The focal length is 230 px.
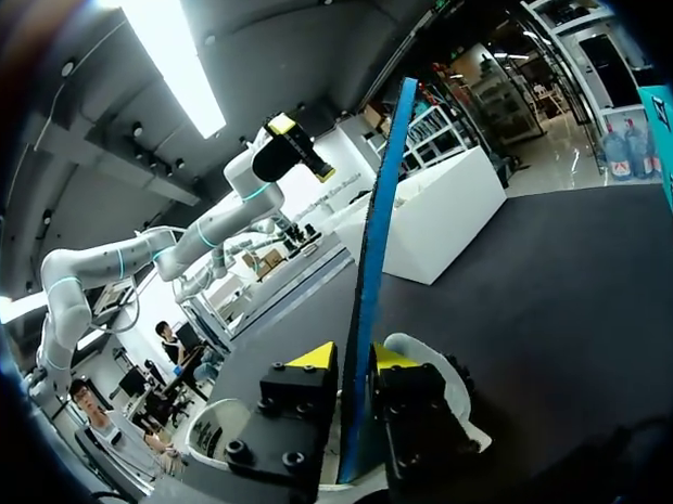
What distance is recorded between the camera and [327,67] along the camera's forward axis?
3.266m

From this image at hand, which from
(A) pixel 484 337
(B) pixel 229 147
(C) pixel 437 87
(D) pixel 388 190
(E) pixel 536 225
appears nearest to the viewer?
(D) pixel 388 190

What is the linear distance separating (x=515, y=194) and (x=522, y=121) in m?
2.966

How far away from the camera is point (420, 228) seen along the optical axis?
349 millimetres

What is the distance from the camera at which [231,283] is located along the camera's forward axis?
430.4cm

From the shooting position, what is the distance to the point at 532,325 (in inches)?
6.27

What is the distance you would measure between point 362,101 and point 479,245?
5126mm

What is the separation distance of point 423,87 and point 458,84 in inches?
21.62

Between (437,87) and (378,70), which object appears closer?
(437,87)

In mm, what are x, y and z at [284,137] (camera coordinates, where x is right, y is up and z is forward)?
(-89, 193, 342)

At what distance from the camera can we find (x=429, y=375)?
0.242 feet

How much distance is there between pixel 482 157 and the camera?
38.3 cm

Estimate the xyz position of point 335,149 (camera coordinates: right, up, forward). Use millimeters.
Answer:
(-41, 2273, 4675)

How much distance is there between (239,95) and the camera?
2.750m

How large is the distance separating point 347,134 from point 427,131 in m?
2.147

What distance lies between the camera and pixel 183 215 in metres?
4.158

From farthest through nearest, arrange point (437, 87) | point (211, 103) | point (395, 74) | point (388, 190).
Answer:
point (395, 74)
point (437, 87)
point (211, 103)
point (388, 190)

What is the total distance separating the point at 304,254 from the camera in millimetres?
2162

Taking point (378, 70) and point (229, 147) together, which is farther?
point (229, 147)

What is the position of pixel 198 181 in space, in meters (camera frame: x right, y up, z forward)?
(-3.034, 1.545, 4.148)

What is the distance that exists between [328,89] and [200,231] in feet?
16.503

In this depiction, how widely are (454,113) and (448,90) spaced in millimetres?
344

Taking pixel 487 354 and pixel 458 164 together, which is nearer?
pixel 487 354
